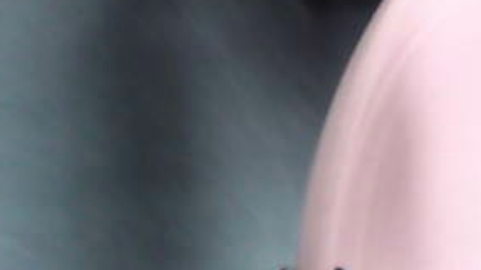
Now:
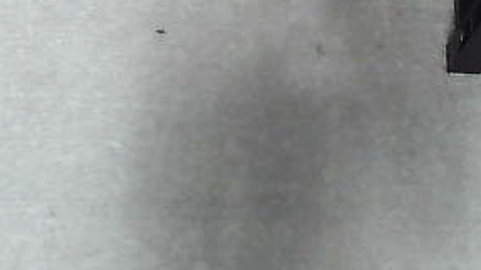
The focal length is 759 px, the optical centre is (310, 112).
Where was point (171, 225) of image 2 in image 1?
[36, 215]
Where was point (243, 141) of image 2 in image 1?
[97, 115]
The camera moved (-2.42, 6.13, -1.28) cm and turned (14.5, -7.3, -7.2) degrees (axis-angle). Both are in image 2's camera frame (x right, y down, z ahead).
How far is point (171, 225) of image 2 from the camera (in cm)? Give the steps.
Same point in image 1: (36, 215)
Lens distortion: small
Without the rotation = (36, 215) rotated by (-14.5, 7.3, 7.2) degrees = (105, 382)
Shift in y = 382 - 225 = 157 px
Pixels from centre = 382 - 112 = 270 px
Depth = (focal length * move down - pixels from centre * move ahead) / shift = (759 * 6.13 - 270 * (-1.28)) / 157 = (4652.67 - (-345.6)) / 157 = 4998.27 / 157 = 31.8 cm
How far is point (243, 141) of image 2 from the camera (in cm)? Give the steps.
Same point in image 1: (97, 115)
Lens distortion: small
Without the rotation = (97, 115) rotated by (-14.5, 7.3, 7.2) degrees = (183, 287)
Shift in y = 287 - 141 = 146 px
Pixels from centre = 287 - 112 = 175 px
Depth = (focal length * move down - pixels from centre * move ahead) / shift = (759 * 6.13 - 175 * (-1.28)) / 146 = (4652.67 - (-224)) / 146 = 4876.67 / 146 = 33.4 cm
